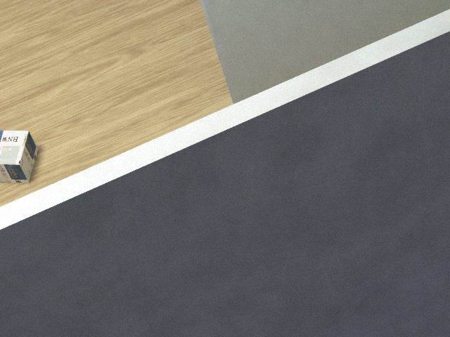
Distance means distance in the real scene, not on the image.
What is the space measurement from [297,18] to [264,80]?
9.7 centimetres

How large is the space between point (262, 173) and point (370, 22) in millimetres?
435

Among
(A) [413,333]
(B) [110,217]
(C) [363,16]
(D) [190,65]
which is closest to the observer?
(B) [110,217]

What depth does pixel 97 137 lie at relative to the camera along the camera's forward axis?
5.997ft

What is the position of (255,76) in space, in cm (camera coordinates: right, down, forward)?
(3.2, -9.6, 178.1)

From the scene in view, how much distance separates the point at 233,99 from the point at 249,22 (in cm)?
12.4

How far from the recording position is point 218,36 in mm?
1722

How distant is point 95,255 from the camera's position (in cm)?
134.7

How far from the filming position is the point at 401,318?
1.592 metres

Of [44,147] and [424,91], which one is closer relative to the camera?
[424,91]

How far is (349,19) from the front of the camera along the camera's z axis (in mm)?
1729

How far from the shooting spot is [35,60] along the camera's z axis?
1912 mm

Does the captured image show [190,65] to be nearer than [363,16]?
No

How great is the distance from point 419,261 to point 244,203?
23.3 centimetres

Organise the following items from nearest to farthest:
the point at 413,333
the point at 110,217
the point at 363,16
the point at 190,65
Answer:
the point at 110,217 → the point at 413,333 → the point at 363,16 → the point at 190,65

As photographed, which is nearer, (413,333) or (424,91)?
(424,91)

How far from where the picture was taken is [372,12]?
5.662ft

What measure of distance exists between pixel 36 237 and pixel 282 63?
53.5 centimetres

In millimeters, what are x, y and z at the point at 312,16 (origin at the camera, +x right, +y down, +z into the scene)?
(89, -154, 1718)

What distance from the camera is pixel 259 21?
1.713m

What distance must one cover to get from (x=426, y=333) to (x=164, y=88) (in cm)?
42.0

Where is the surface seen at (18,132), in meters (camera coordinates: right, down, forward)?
(-0.220, -0.039, 1.807)

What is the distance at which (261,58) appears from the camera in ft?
5.771
